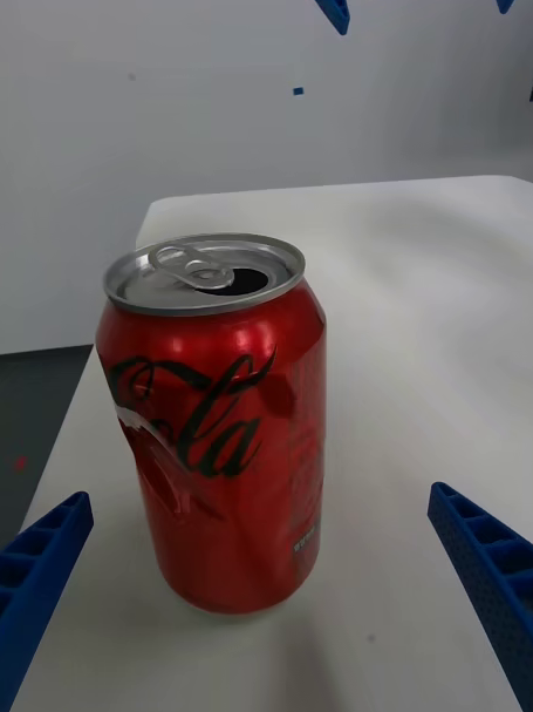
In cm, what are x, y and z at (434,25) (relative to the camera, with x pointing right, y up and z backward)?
(47.1, 93.0, -130.5)

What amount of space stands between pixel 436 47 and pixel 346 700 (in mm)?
1628

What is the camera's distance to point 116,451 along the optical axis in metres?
0.239

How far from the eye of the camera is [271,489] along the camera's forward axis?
12.9 cm

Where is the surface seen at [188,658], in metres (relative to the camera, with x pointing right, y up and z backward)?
(-0.026, -0.101, -0.150)

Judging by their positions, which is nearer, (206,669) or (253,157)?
(206,669)

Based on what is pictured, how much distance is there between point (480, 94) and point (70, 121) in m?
1.270

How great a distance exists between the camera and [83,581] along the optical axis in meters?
0.176

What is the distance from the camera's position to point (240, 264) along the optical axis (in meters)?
0.133

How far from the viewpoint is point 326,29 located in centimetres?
130.7

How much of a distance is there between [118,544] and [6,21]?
161.3 centimetres

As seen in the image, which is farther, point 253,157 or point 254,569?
point 253,157

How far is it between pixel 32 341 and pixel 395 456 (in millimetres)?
2098

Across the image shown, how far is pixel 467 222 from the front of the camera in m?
0.585

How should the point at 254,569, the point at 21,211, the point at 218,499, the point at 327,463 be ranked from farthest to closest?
the point at 21,211, the point at 327,463, the point at 254,569, the point at 218,499

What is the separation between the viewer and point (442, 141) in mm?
1501

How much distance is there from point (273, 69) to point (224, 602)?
152.7 cm

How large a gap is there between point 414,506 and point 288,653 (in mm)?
86

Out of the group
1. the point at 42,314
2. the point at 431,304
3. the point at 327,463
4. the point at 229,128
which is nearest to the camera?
the point at 327,463

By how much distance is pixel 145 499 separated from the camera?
0.485ft

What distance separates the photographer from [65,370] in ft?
6.591

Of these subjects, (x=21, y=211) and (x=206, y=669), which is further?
(x=21, y=211)

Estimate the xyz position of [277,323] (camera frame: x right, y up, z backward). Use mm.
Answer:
(3, 8, -111)
